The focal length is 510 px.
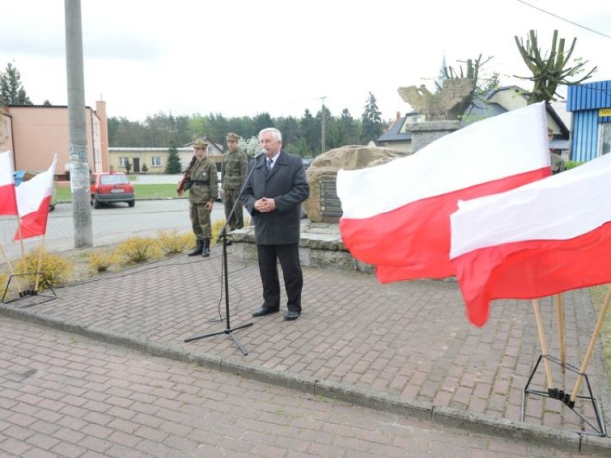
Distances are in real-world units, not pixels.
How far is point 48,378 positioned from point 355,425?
2670mm

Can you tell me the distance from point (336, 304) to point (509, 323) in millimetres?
1911

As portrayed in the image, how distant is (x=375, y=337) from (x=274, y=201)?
1677mm

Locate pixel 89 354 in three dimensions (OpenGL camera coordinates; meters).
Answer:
(-2.07, -1.20, -4.86)

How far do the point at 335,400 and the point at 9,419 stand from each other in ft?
7.76

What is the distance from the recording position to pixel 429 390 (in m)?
3.82

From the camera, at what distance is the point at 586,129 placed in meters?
19.5

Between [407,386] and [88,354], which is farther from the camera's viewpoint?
[88,354]

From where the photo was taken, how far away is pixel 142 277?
303 inches

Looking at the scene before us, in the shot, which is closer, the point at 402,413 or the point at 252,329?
the point at 402,413

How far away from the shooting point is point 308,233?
28.1 feet

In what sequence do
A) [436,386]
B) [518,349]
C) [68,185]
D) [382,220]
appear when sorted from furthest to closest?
1. [68,185]
2. [518,349]
3. [436,386]
4. [382,220]

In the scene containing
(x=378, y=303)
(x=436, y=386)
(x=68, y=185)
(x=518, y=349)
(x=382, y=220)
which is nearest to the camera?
(x=382, y=220)

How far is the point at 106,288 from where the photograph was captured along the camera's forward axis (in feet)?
23.0

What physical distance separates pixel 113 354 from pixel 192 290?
6.61 ft

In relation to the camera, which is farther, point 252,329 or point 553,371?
point 252,329

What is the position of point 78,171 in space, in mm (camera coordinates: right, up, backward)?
(-4503, 1146, -10061)

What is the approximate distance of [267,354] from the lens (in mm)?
4541

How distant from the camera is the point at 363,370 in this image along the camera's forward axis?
4194 millimetres

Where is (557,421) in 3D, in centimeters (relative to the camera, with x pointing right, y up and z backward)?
(164, -126, -333)

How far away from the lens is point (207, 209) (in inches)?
352

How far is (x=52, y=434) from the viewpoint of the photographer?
344 cm

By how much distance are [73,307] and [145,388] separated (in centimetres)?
250
